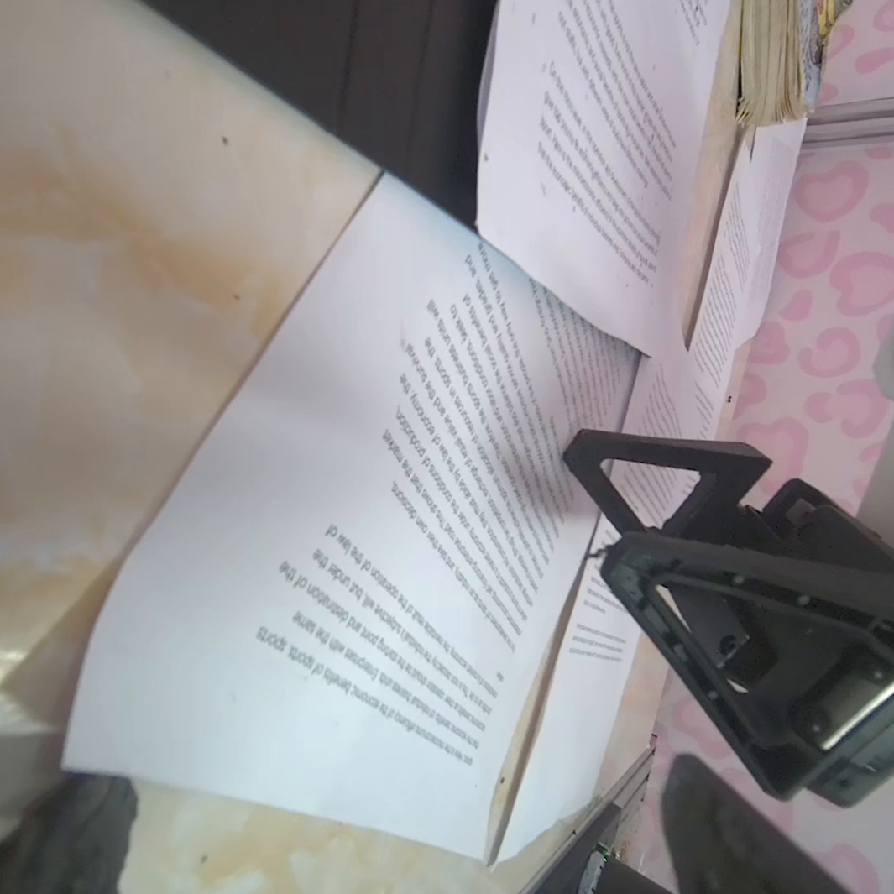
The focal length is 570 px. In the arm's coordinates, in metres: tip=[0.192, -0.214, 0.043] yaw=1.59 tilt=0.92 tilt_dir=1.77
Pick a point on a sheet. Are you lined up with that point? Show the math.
Sheet: pixel (330, 614)
Going straight down, the gripper lands at: (238, 693)
Error right in the image ≈ 0.027 m
Error up in the image ≈ 0.004 m
Image right, in the arm's axes = (cos(yaw), sin(yaw)) = (cos(1.59), sin(1.59)) = (-0.019, 1.000)
Image up, in the arm's axes = (-sin(yaw), cos(yaw)) = (-1.000, -0.019)
Move = error right × image right + error up × image up = 0.027 × (-0.019, 1.000) + 0.004 × (-1.000, -0.019) = (-0.005, 0.027) m
Target = tip + move = (0.192, -0.214) + (-0.005, 0.027) = (0.187, -0.187) m
Distance to move = √((-0.005)² + 0.027²) = 0.027 m
Lined up (within 0.02 m)? 0.027 ≥ 0.02, so no
